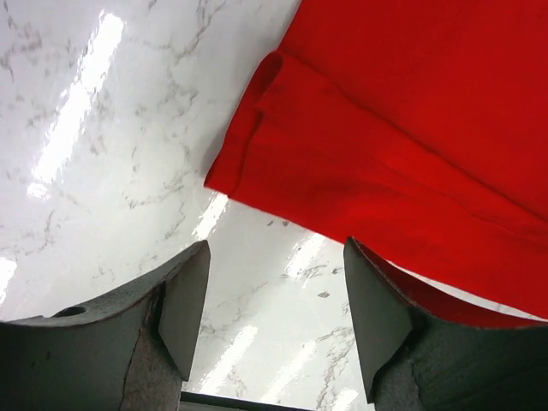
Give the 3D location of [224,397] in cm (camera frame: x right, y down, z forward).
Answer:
(-5.2, 18.2, 31.7)

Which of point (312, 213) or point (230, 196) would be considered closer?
point (230, 196)

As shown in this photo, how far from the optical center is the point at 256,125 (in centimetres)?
20.9

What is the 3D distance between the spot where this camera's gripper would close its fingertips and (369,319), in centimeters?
5.5

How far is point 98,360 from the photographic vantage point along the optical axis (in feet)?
0.19

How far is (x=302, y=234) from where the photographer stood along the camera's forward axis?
259mm

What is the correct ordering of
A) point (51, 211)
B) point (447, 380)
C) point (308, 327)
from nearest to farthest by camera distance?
point (447, 380) < point (51, 211) < point (308, 327)

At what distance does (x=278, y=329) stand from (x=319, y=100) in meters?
0.20

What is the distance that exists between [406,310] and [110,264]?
0.671ft

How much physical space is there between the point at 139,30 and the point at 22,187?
109 mm

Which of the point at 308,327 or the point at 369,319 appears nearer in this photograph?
the point at 369,319

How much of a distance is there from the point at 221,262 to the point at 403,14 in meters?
0.20

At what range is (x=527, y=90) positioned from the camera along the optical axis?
0.26 metres

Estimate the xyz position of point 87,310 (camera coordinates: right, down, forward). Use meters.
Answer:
(-0.043, 0.023, 0.074)

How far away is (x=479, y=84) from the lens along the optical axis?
0.24 metres

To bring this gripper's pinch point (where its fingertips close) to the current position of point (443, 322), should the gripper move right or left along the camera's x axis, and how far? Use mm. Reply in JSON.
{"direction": "right", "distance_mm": 32}

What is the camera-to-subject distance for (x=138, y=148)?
196 mm

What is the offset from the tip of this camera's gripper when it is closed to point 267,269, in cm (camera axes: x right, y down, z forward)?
(-0.7, 3.0, 11.4)

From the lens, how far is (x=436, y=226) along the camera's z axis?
0.973 feet

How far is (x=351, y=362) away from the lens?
35.0cm

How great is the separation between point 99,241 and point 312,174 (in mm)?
148

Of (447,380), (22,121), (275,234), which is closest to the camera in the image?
(447,380)

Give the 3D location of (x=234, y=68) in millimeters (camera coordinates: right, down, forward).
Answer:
(-26, -80, 193)

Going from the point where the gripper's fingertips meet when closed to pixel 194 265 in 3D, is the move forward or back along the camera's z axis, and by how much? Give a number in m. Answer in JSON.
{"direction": "back", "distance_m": 0.027}

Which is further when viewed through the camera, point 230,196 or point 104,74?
point 230,196

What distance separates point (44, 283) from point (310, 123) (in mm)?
203

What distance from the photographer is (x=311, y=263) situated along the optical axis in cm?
27.4
